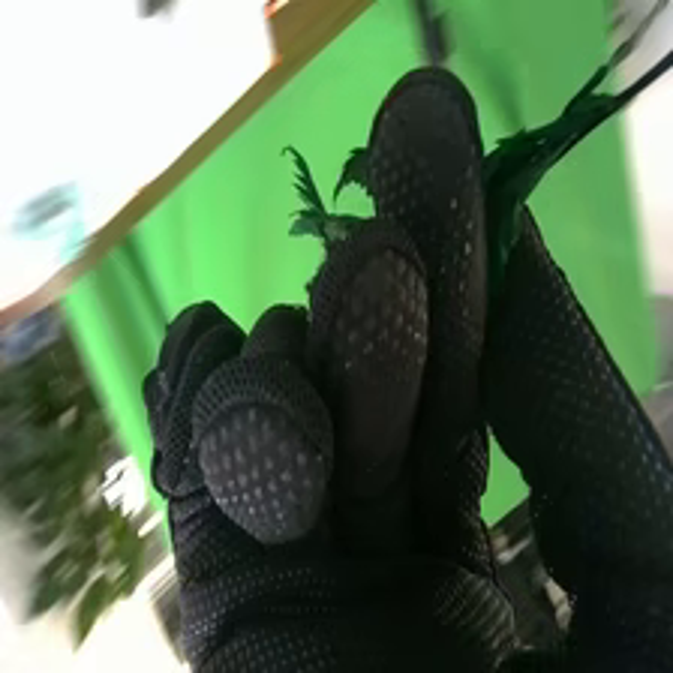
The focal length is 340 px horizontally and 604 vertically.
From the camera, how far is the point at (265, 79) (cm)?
36.0 centimeters
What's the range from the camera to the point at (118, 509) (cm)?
260.8 centimeters
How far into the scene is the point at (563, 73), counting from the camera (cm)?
116.2 centimeters
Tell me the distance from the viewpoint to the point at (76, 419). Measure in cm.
246.1 centimeters
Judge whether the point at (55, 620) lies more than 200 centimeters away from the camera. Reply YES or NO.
YES
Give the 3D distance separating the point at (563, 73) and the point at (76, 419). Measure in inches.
122.7 inches
